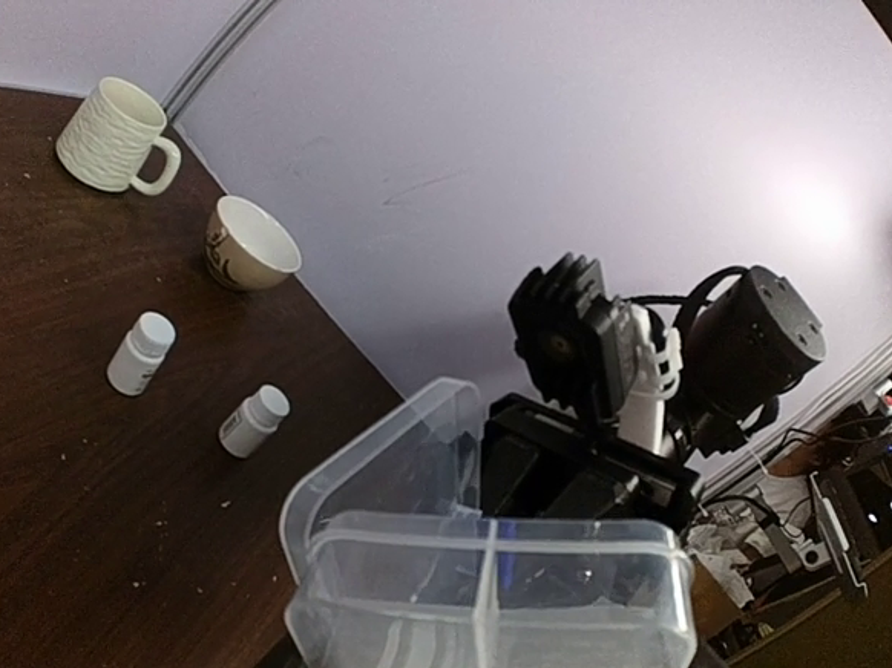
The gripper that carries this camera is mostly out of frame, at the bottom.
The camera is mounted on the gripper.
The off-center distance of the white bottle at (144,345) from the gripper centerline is 23.1 centimeters to the left.
